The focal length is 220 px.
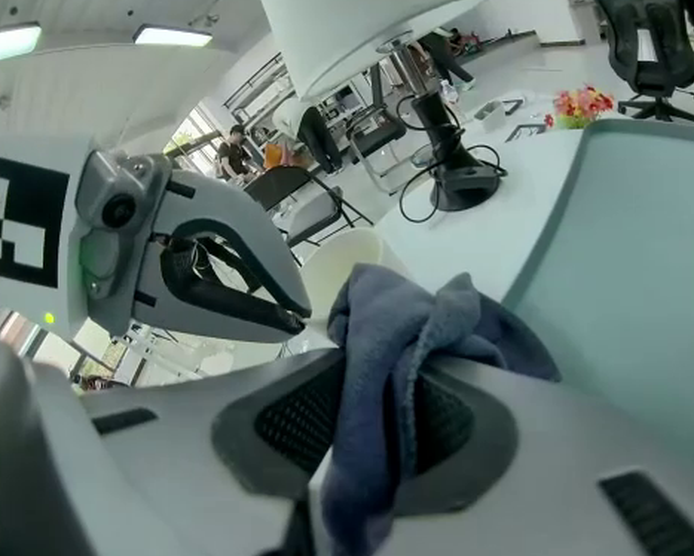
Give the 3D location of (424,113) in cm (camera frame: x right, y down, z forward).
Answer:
(8.4, -17.8, 19.6)

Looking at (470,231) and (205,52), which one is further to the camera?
(205,52)

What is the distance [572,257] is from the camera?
0.13 meters

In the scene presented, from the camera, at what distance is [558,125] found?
32.3 centimetres

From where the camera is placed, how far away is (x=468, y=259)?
198mm

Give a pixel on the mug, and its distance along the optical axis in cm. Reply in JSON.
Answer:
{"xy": [336, 257], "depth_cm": 17.6}

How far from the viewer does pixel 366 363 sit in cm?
9.8

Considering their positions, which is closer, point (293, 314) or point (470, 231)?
point (293, 314)

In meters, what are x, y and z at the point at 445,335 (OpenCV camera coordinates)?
(0.043, 0.026, 0.095)

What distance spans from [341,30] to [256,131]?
4206mm

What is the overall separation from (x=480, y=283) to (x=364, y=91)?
3.86 metres

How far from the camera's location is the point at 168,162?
9.4 centimetres

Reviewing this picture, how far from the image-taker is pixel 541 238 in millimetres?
147

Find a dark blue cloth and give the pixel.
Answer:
[396,335]

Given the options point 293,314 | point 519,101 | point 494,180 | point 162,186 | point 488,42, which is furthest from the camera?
point 488,42

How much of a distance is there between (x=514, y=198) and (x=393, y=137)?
4.906 ft

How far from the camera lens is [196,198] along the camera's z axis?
0.10 m

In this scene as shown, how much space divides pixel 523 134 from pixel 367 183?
1.67m

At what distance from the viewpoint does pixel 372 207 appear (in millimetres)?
1756
